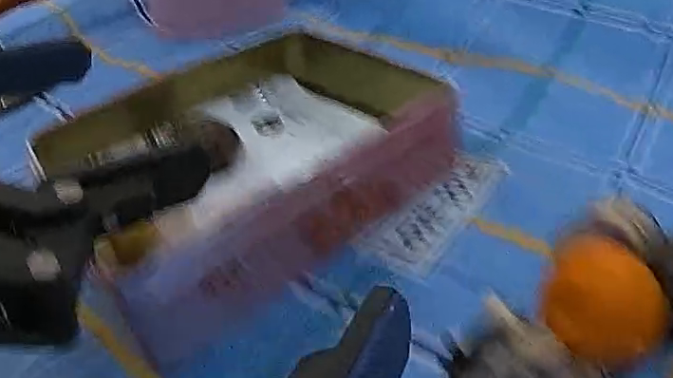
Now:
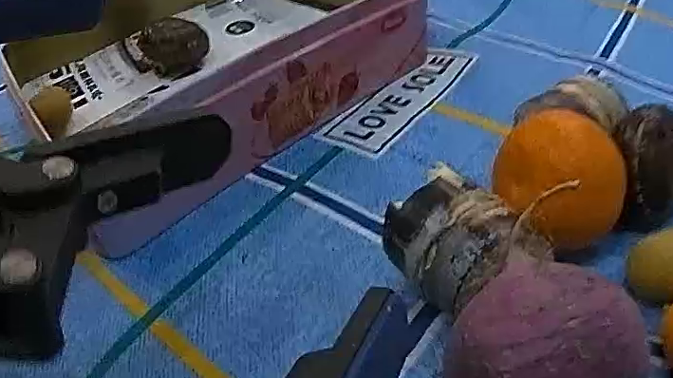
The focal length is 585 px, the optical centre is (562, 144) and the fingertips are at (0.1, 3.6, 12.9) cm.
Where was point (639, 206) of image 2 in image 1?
out of view
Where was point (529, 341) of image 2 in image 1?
out of view
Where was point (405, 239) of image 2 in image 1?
[466, 372]
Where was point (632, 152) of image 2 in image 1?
[669, 281]
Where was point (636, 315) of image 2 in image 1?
out of view
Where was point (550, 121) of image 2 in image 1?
[594, 252]
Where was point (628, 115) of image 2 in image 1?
[664, 242]
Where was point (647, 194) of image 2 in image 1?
out of view
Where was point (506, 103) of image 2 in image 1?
[541, 218]
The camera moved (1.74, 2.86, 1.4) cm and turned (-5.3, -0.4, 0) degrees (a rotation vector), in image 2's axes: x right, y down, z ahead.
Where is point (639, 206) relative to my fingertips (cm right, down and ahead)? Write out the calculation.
Match in image 1: out of view, so can't triangulate
Depth ~ 20.6 cm
Right of the camera = (x - centre x) * depth / focal length = (639 - 562) * 20.6 / 585 = 2.7 cm
Down from the camera = (y - centre y) * depth / focal length = (206 - 144) * 20.6 / 585 = 2.2 cm
From the fingertips = (right, down, depth) - fingertips = (2.7, 2.2, 20.6) - (0.1, 3.6, 12.9) = (2.6, -1.4, 7.7) cm
Between the fingers? no
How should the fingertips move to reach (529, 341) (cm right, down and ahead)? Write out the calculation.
Match in image 1: out of view, so can't triangulate
Depth ~ 11.8 cm
Right of the camera = (x - centre x) * depth / focal length = (529 - 562) * 11.8 / 585 = -0.7 cm
Down from the camera = (y - centre y) * depth / focal length = (341 - 144) * 11.8 / 585 = 4.0 cm
From the fingertips = (right, down, depth) - fingertips = (-0.7, 4.0, 11.8) - (0.1, 3.6, 12.9) = (-0.8, 0.4, -1.1) cm
Between the fingers? yes
